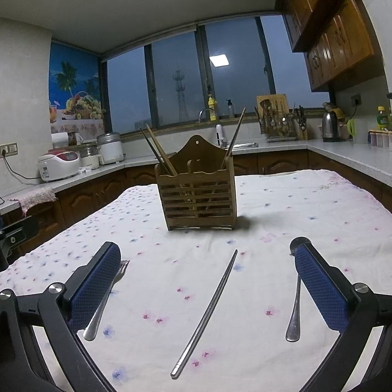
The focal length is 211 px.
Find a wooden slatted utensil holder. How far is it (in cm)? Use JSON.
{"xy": [197, 202], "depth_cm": 40.4}
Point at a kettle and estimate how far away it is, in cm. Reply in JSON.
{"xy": [330, 126], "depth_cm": 129.0}
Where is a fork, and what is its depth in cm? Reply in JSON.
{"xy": [94, 326], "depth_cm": 17.5}
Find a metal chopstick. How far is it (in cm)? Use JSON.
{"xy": [207, 312], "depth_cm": 19.9}
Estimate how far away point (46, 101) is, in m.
1.353
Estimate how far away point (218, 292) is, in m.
0.229
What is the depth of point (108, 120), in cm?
235.4
